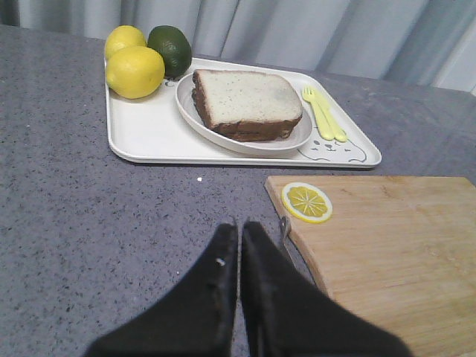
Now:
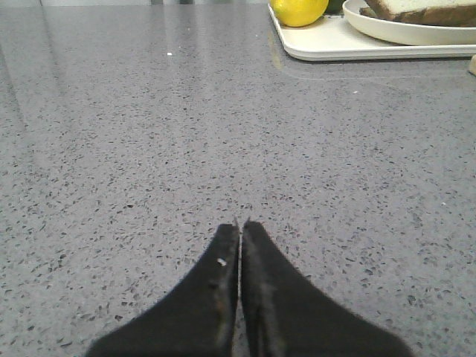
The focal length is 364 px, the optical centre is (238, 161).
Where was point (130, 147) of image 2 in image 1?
out of view
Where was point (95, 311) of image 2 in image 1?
out of view
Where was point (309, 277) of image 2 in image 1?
out of view
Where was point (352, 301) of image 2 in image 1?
out of view
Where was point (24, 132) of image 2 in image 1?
out of view
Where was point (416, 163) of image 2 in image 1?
hidden
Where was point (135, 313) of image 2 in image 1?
out of view
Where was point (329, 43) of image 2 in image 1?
[158, 132]
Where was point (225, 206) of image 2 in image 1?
out of view
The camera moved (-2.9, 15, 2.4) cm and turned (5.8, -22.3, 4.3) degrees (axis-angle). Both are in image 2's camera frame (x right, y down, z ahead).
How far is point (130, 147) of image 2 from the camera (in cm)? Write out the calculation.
Match in image 1: out of view, so can't triangulate
Depth ≈ 25.2 cm
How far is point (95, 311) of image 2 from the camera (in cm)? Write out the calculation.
Match in image 1: out of view, so can't triangulate
Depth ≈ 14.9 cm
